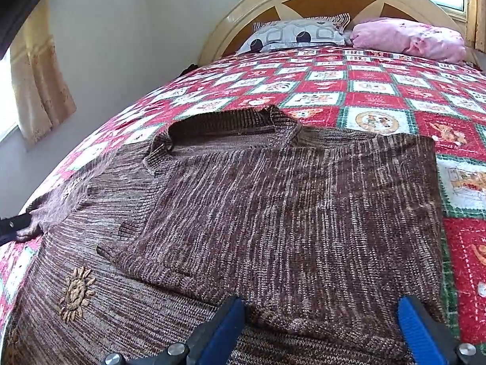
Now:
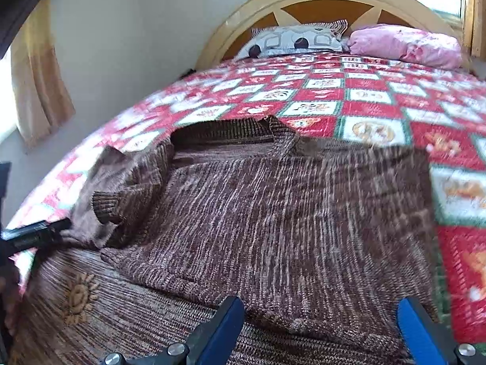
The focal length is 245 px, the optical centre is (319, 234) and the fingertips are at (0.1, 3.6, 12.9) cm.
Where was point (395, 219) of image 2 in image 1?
[400, 212]
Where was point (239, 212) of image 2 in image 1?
[238, 204]
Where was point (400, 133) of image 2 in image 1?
[405, 124]
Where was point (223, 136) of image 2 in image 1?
[223, 127]
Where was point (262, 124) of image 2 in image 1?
[262, 114]
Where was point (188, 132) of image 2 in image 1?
[188, 124]
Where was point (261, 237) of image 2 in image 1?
[261, 230]
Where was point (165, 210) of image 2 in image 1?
[163, 203]
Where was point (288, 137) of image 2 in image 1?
[289, 127]
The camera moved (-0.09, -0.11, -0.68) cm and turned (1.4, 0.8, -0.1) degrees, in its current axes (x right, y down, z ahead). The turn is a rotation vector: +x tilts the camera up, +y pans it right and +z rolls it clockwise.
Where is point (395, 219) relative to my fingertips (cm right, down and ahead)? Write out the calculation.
Same point in image 1: (400, 212)
Lens distortion: small
Corrected for the turn = (400, 212) rotated by (-1.4, -0.8, 0.1) degrees = (396, 218)
Parallax in x = 396 - 395 = 1 px, too small to triangulate
Depth by eye ≈ 15.0 cm
Right of the camera = (x - centre x) · depth / focal length = (395 - 319) · 15.0 / 245 = 4.7 cm
Down from the camera = (y - centre y) · depth / focal length = (219 - 234) · 15.0 / 245 = -0.9 cm
Offset = (right, down, depth) - fingertips = (4.7, -0.9, 15.0) - (0.1, 3.6, 12.9) = (4.6, -4.5, 2.1) cm
Would closing now pinch that exact spot? no
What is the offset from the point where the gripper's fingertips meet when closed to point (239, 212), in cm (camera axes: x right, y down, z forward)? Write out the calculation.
Same point in image 1: (238, 204)
Lens distortion: small
Corrected for the turn = (238, 204) rotated by (-1.4, -0.8, 0.1) degrees = (234, 210)
Parallax in x = 234 - 239 = -5 px, too small to triangulate
Depth by eye ≈ 16.6 cm
Right of the camera ≈ -5.6 cm
Down from the camera ≈ -1.5 cm
Offset = (right, down, depth) - fingertips = (-5.6, -1.5, 16.6) - (0.1, 3.6, 12.9) = (-5.7, -5.1, 3.7) cm
Would closing now pinch that exact spot? no
